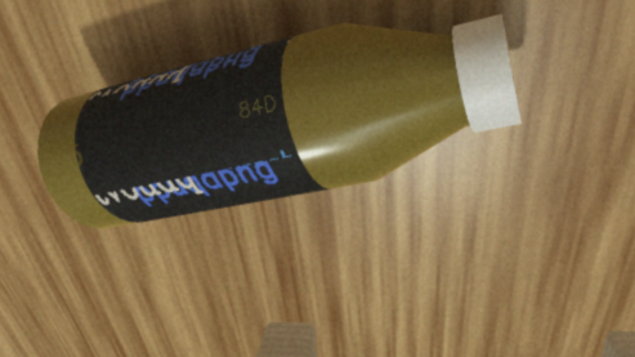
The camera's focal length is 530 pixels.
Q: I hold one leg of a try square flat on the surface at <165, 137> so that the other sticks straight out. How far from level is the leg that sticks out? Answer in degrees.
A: 59°.
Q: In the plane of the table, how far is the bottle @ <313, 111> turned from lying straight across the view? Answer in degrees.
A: 21°.
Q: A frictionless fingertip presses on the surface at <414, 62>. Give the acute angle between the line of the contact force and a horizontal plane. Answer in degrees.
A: 36°.
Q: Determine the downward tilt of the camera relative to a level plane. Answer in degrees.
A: 51°.
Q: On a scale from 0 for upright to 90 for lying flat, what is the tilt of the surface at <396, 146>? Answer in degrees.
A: 62°.
